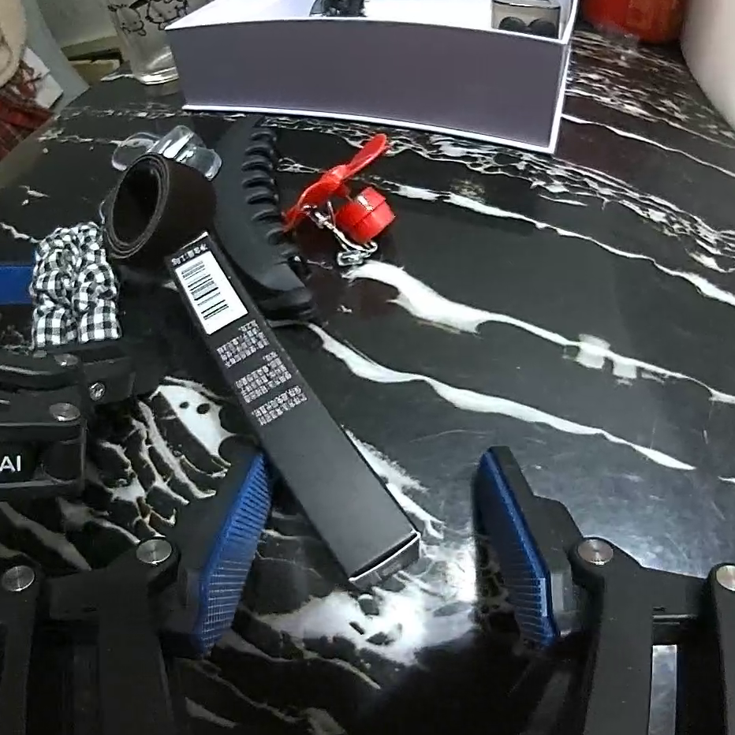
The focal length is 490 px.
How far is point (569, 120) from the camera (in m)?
0.235
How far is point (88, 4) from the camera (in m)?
0.731
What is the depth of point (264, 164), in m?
0.199
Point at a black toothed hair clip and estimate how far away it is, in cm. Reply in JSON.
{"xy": [259, 215], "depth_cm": 17.6}
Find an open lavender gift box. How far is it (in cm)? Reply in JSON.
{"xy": [378, 65], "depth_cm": 21.1}
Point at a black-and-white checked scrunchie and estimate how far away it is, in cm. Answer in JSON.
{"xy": [74, 286], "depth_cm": 15.2}
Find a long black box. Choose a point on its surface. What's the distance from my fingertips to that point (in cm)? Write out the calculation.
Where the fingertips would meet: pixel (380, 461), depth: about 12.9 cm
Long black box: pixel (281, 397), depth: about 11.7 cm
Ahead = object depth - fingertip depth = 11.7 - 12.9 = -1.2 cm
Right of the fingertips: about -2.5 cm
Down from the fingertips: about -1.9 cm
Distance = sqrt(ahead^2 + right^2 + down^2) = sqrt((-1.2)^2 + (-2.5)^2 + (-1.9)^2) = 3.4 cm
